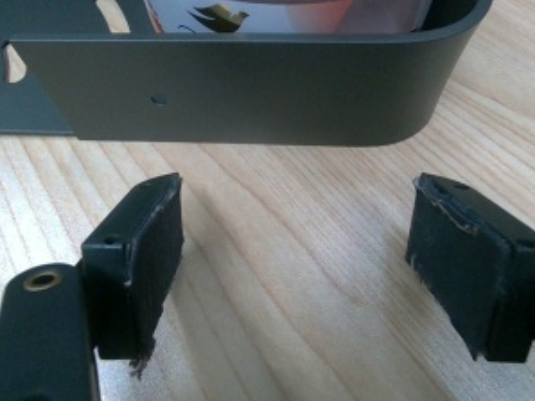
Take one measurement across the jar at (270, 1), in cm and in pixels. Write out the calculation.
True size: about 7.6 cm
Opposite edges: (146, 1), (429, 1)
Size in pixels = 429 - 146 = 283 px
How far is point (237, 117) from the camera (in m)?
0.115
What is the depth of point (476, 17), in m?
0.094
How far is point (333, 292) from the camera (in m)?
0.102
